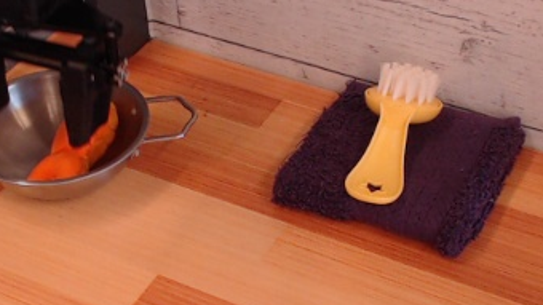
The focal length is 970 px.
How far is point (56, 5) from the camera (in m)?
0.459
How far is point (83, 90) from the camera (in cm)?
45.8
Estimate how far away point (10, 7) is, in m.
0.443
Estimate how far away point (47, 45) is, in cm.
46.6
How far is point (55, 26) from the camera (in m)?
0.446
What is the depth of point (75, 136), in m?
0.482
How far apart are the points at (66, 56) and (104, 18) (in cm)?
2.7
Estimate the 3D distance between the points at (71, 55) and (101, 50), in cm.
1.5
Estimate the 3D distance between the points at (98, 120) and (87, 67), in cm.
5.1
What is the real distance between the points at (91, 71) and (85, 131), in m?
0.036
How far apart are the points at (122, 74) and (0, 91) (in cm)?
8.4
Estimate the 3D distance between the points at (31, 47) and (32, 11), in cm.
2.6
